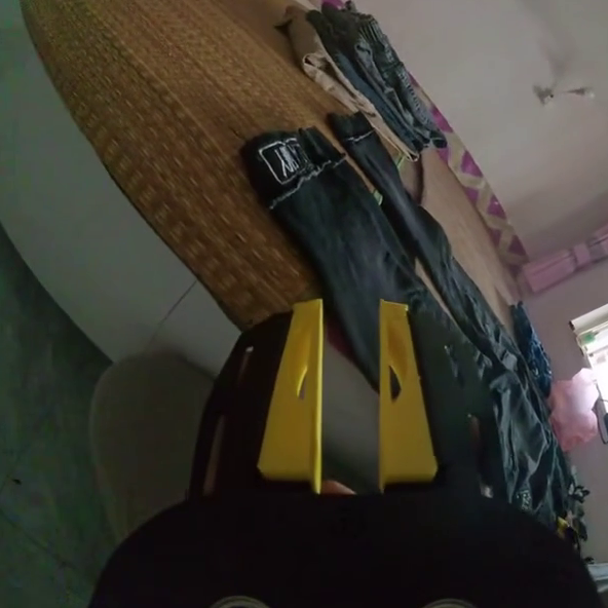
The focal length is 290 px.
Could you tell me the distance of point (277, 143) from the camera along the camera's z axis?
199 mm

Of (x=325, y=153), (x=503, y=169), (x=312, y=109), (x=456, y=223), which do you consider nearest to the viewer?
(x=325, y=153)

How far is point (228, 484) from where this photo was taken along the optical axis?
2.43 inches

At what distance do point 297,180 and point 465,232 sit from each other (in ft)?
2.844

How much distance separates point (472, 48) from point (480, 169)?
858mm

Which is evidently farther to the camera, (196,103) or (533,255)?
(533,255)

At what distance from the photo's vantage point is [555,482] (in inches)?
19.50

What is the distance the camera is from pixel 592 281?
52.87 inches

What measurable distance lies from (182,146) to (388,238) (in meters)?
0.227

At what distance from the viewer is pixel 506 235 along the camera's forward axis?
1856 millimetres

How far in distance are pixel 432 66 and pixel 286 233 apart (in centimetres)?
203.9

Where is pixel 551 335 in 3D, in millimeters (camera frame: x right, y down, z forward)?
(1576, 216, 1427)

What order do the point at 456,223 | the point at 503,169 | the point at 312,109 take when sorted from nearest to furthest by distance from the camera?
the point at 312,109, the point at 456,223, the point at 503,169

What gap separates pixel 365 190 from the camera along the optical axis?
298 millimetres

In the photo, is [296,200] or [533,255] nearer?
[296,200]

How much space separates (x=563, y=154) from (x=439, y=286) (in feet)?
6.754

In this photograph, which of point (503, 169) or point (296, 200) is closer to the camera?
point (296, 200)

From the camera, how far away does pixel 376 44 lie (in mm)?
379

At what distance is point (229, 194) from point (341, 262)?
0.100 meters

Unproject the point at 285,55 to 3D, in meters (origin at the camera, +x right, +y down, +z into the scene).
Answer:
(-0.050, -0.404, 0.378)

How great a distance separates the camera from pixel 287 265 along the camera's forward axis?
208mm

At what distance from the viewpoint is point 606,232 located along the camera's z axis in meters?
1.262

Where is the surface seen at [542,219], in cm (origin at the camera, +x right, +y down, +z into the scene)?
(178.8, -65.4, 166.0)
